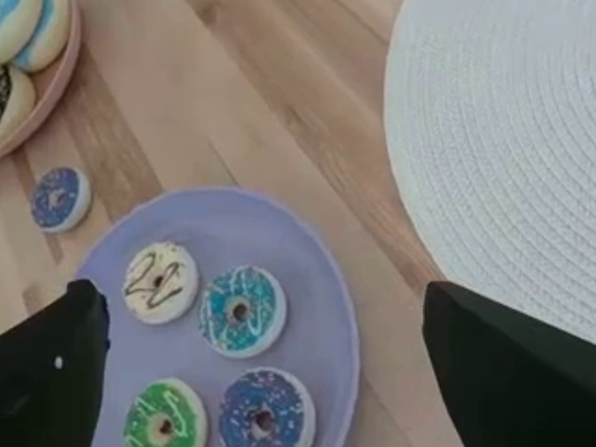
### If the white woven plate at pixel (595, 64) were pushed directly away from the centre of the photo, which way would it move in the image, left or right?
right

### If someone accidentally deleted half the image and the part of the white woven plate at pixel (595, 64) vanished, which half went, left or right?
right

